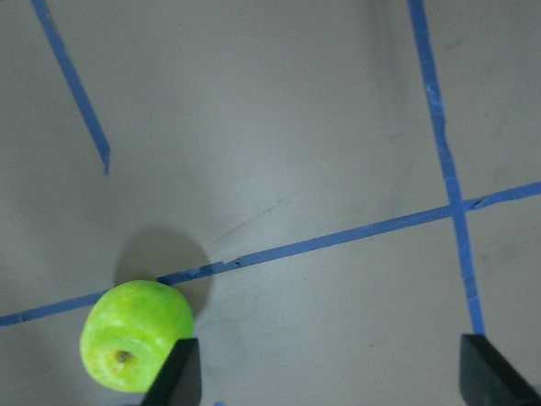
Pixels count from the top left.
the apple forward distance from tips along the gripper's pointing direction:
131 mm.
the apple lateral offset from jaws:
125 mm left.
